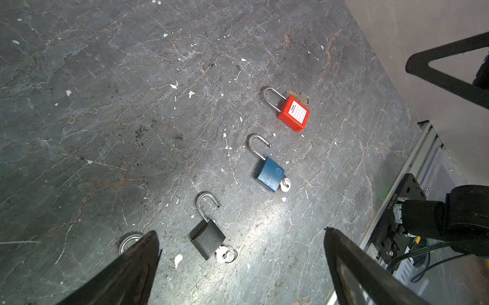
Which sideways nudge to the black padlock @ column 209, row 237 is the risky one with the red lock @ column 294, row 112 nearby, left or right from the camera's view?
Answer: right
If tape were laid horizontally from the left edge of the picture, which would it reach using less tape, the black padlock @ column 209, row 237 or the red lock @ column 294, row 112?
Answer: the black padlock
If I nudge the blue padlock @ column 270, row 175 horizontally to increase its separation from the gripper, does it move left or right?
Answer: right
